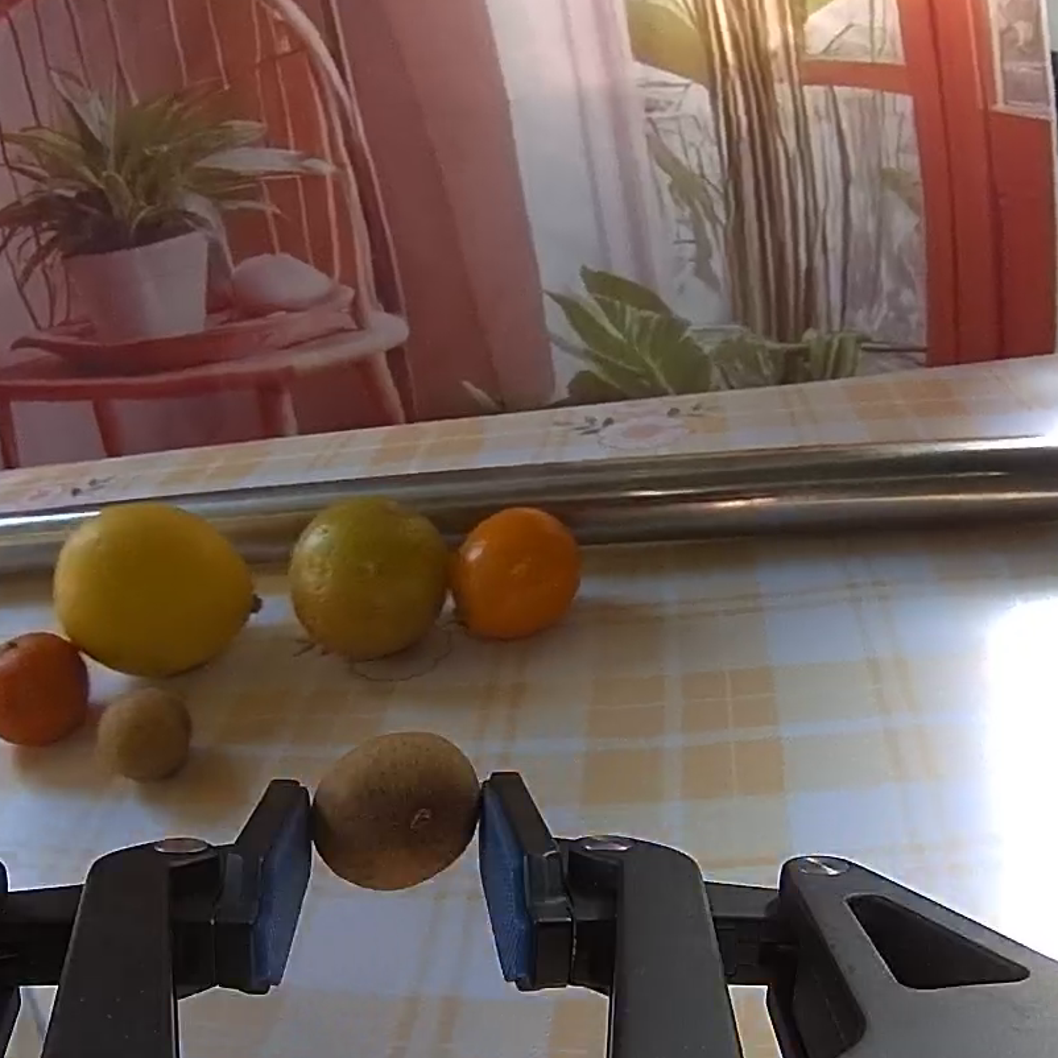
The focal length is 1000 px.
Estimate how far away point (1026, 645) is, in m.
0.23
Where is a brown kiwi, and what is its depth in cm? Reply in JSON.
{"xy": [397, 810], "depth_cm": 14.1}
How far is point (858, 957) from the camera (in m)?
0.07
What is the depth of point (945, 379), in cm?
40.3
